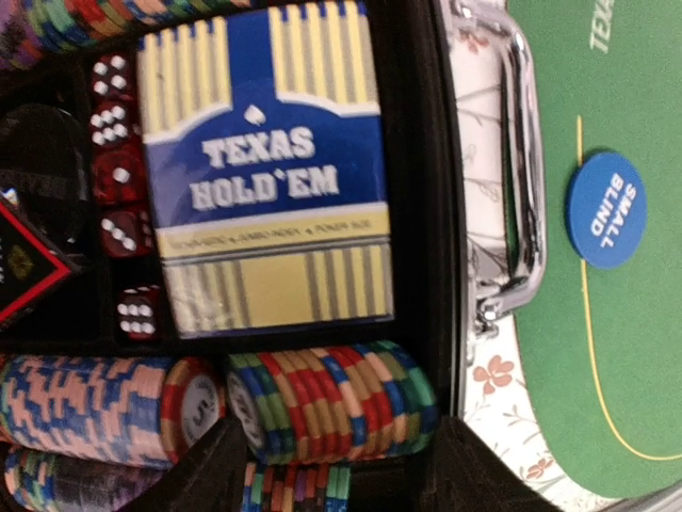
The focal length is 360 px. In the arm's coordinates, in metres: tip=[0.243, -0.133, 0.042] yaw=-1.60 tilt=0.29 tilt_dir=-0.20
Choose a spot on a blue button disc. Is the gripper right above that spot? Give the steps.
Blue button disc: at (607, 194)
Spot straight below the gripper: (339, 435)
Offset right in the image ≈ 0.111 m
Offset up in the image ≈ 0.069 m
Image right, in the arm's axes = (cos(yaw), sin(yaw)) = (cos(-1.60), sin(-1.60)) = (-0.029, -1.000)
Image up, in the arm's axes = (-sin(yaw), cos(yaw)) = (1.000, -0.029)
Move = offset right × image right + offset up × image up = 0.111 × (-0.029, -1.000) + 0.069 × (1.000, -0.029) = (0.066, -0.113) m
Goal = tip + move = (0.243, -0.133) + (0.066, -0.113) = (0.309, -0.246) m
Distance to move = √(0.066² + (-0.113)²) = 0.131 m
Lined up (within 0.02 m)? 0.131 ≥ 0.02, so no
